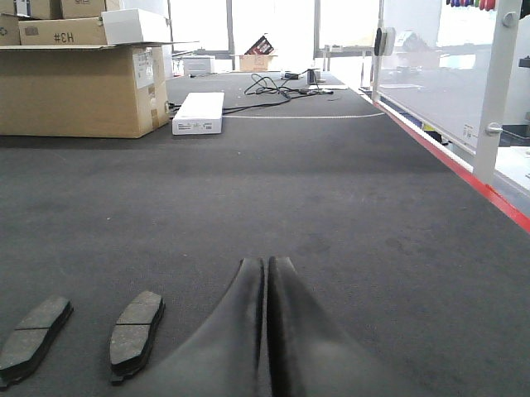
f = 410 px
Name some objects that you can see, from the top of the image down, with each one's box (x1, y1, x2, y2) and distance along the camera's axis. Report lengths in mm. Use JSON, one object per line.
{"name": "flat white box", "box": [102, 9, 171, 45], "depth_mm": 1046}
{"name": "large brown cardboard box", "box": [19, 17, 107, 45], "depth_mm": 1145}
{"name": "large brown cardboard box", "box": [0, 45, 169, 138], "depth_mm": 1119}
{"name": "black cable", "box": [169, 69, 329, 115], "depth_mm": 2376}
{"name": "flat white box", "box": [172, 93, 224, 135], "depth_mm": 1268}

